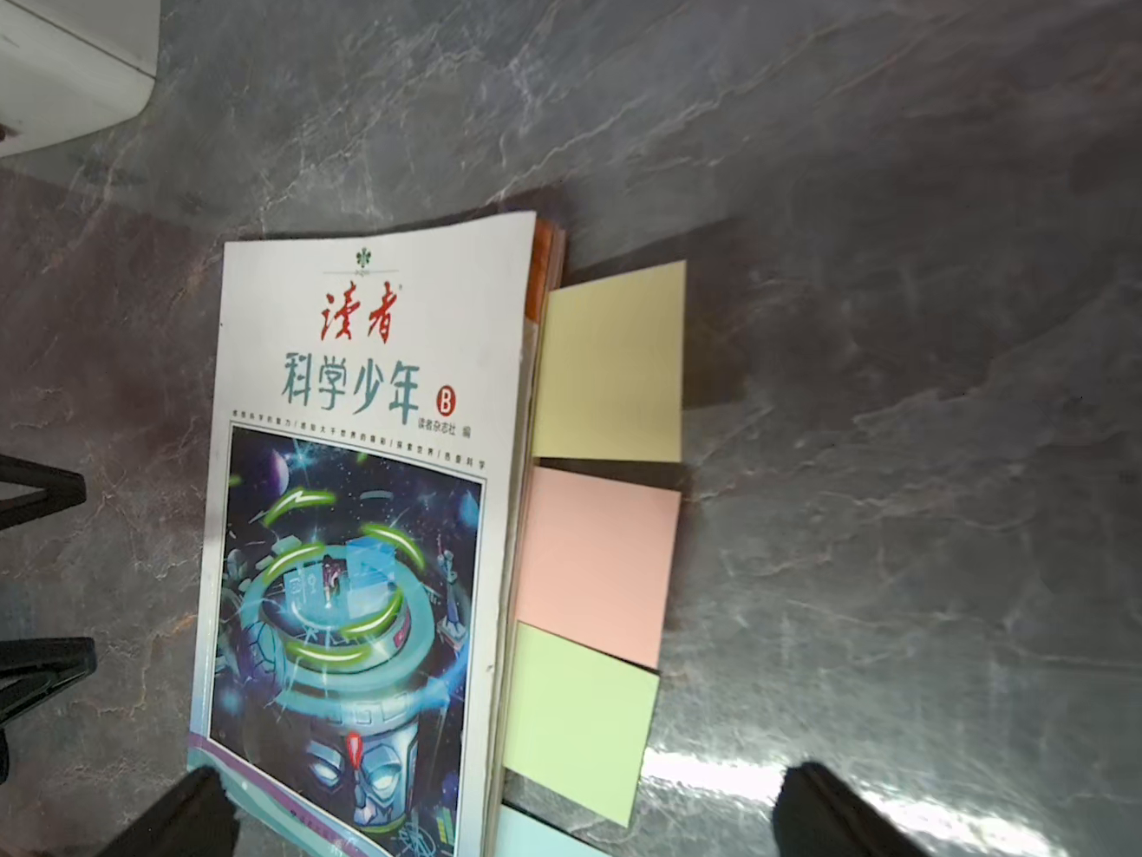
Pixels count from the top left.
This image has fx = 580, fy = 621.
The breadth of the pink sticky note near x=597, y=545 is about 5 centimetres.
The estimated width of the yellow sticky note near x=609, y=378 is 5 centimetres.
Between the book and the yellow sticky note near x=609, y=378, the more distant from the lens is the book.
